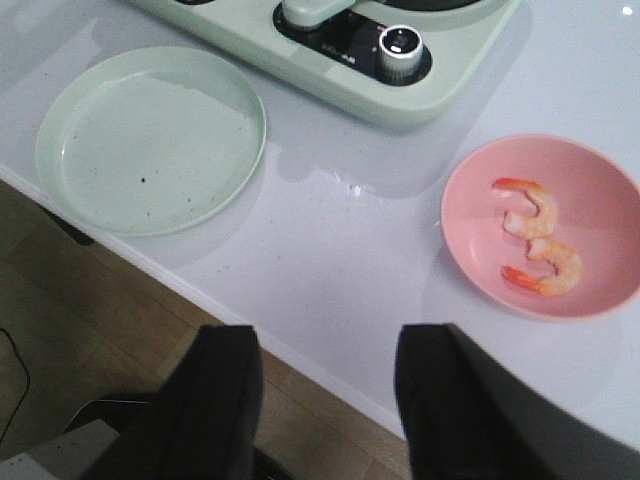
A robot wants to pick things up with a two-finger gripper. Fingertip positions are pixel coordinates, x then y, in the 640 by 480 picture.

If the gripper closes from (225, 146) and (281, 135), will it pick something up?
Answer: Yes

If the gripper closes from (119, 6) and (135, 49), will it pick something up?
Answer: No

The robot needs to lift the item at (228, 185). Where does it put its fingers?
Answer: [[227, 106], [264, 88]]

